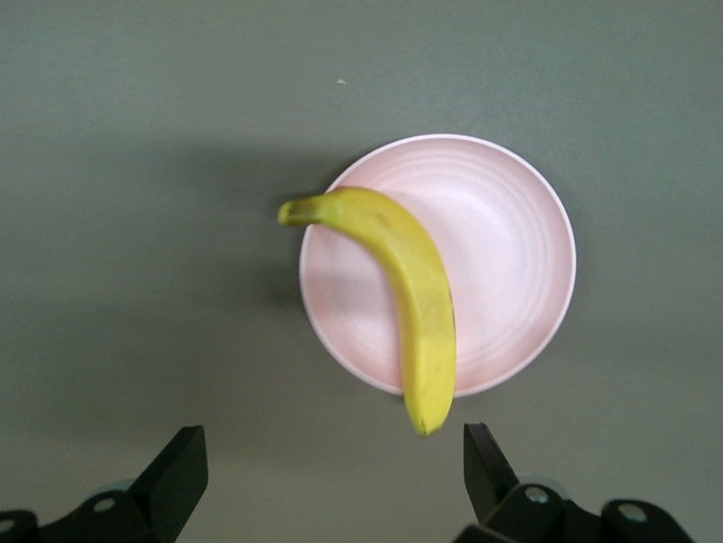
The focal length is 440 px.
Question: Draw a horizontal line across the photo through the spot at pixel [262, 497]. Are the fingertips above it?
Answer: yes

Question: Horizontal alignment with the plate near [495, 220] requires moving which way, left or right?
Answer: right

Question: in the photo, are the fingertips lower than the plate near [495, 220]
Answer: yes

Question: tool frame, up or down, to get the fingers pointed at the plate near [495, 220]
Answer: up

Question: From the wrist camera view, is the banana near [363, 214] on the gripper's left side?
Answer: no

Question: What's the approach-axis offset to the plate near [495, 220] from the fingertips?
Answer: approximately 16.2 cm

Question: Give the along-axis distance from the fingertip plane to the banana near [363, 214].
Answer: approximately 13.4 cm

